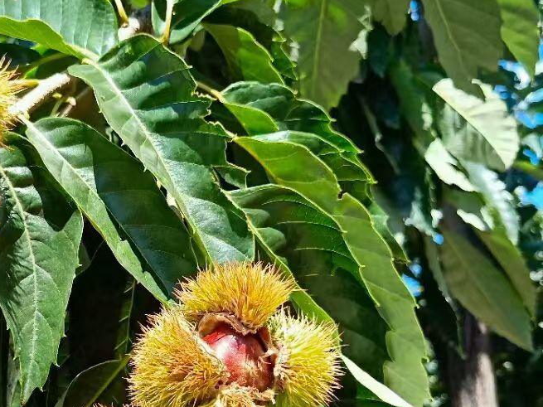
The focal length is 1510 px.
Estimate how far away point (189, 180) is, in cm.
53.2
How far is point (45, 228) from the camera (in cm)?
56.3
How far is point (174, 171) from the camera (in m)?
0.534
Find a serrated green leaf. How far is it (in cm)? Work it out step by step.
Pixel: (28, 262)
Edges: (18, 146), (34, 393)
Apparent size = √((34 − 18)² + (393 − 146)²) = 248 px
Physical size ≈ 9.2 cm
Distance from the camera = focal length × physical size / apparent size = 1510 × 9.2 / 248 = 56.0 cm
